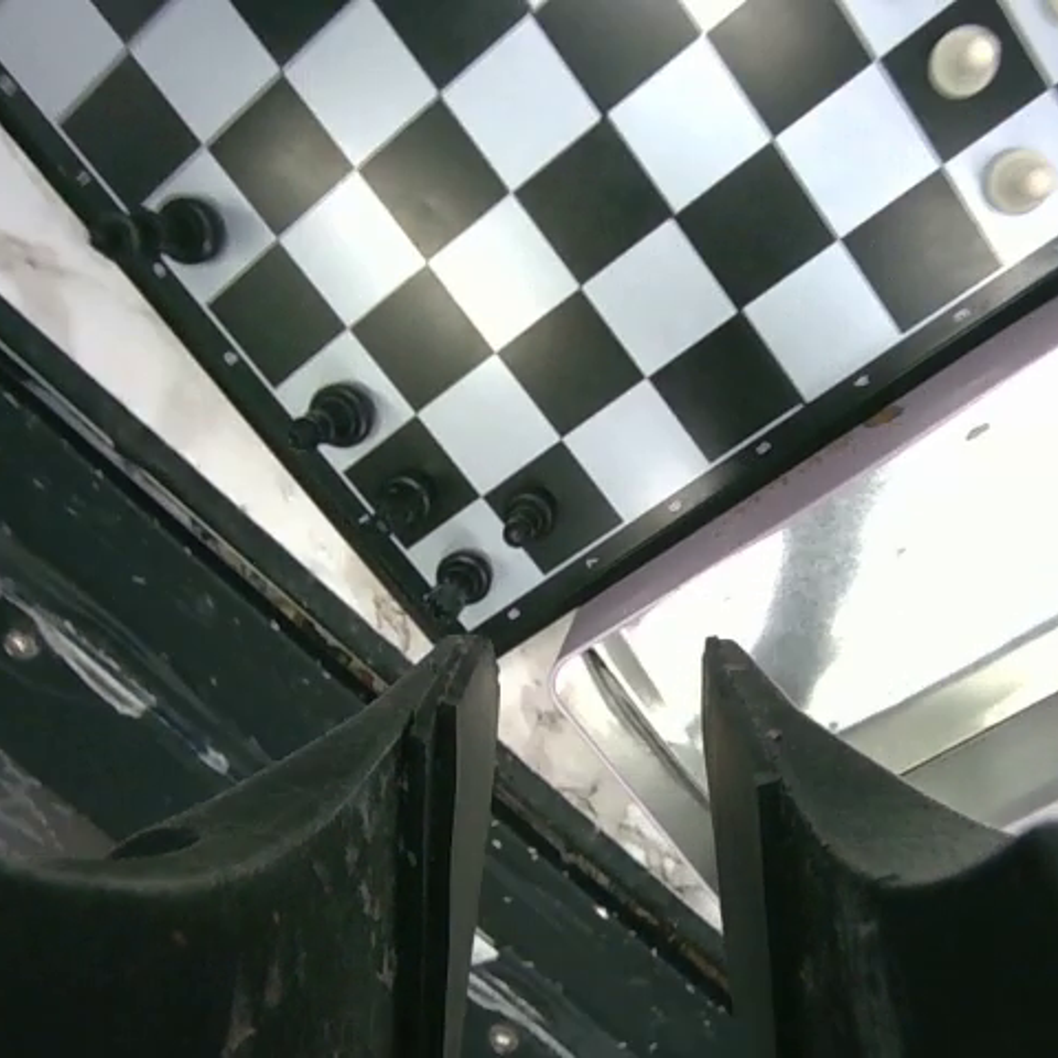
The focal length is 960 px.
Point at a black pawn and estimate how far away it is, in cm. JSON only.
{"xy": [333, 424], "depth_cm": 28.1}
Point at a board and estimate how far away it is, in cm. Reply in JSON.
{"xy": [620, 230], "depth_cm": 26.2}
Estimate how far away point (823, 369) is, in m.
0.269
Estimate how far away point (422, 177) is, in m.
0.264
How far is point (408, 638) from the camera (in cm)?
33.1
